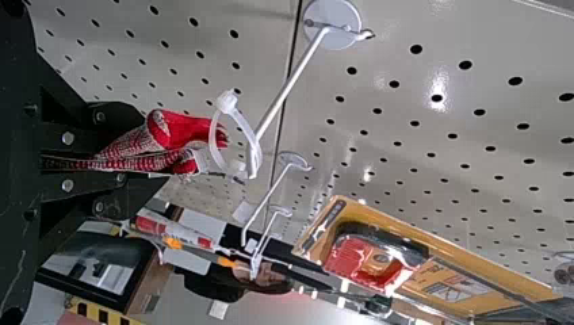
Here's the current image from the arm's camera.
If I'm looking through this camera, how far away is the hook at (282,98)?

From the lens, the hook at (282,98) is about 14.8 cm away.

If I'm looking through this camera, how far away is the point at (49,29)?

From the lens, the point at (49,29) is about 25.3 cm away.

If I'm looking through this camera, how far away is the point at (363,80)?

From the lens, the point at (363,80) is about 19.8 cm away.

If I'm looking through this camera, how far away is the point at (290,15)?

From the lens, the point at (290,15) is about 17.5 cm away.

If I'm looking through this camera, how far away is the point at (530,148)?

From the lens, the point at (530,148) is about 20.2 cm away.

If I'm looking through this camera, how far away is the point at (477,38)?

From the lens, the point at (477,38) is about 15.1 cm away.

